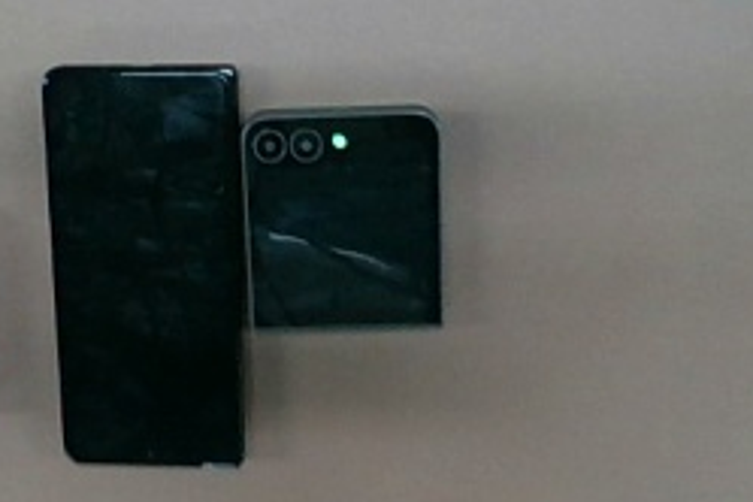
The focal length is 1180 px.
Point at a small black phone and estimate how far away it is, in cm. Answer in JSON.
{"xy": [143, 140], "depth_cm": 42.9}
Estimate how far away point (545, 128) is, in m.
0.43
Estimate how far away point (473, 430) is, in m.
0.47
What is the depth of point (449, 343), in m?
0.46
